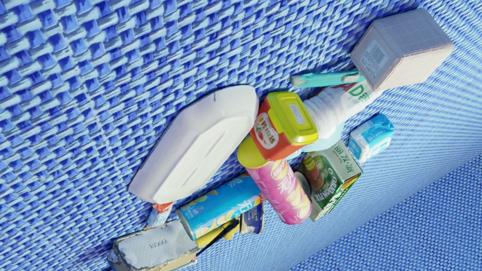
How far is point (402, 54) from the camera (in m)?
0.75
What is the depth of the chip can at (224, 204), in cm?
101.9
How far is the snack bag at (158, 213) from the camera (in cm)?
93.1
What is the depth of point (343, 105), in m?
0.85
